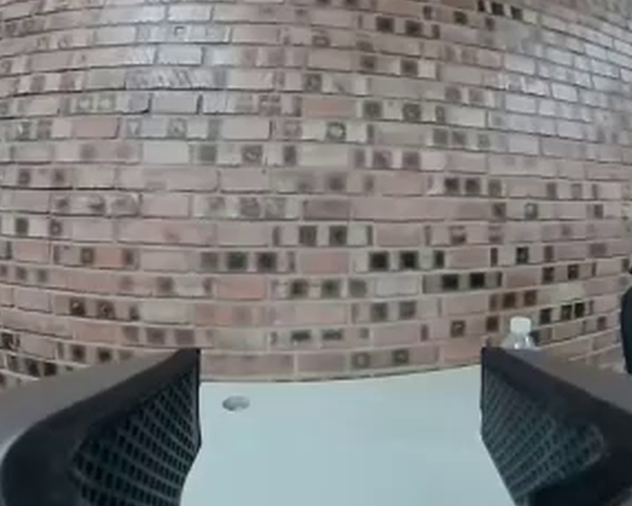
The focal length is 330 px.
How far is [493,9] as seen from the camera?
0.716 meters

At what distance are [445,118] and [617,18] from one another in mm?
932

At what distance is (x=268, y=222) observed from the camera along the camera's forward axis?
0.733 meters

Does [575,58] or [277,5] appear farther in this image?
[575,58]

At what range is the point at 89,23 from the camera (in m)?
0.636

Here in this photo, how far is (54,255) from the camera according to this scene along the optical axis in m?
0.695

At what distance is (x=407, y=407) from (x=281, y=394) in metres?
0.266

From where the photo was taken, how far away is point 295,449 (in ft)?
1.755

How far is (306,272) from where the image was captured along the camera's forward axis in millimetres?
753

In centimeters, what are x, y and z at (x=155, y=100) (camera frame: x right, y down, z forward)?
(-37.7, -34.0, 68.0)

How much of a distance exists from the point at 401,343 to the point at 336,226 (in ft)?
1.066

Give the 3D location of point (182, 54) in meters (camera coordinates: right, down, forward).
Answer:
(-0.325, -0.457, 0.671)

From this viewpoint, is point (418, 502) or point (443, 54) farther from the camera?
point (443, 54)

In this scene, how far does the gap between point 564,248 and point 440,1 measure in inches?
30.90

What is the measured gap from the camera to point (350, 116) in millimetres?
722

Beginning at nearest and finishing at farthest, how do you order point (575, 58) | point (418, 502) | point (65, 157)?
point (418, 502)
point (65, 157)
point (575, 58)

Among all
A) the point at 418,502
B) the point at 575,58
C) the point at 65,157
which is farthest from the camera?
the point at 575,58

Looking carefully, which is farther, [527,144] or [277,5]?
[527,144]

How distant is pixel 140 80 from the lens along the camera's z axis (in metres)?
0.670

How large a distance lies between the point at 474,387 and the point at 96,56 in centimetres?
119.6

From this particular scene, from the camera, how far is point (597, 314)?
0.845 metres

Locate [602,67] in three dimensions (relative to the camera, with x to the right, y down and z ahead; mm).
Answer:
(949, -583, 763)

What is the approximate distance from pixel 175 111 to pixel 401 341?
756 mm
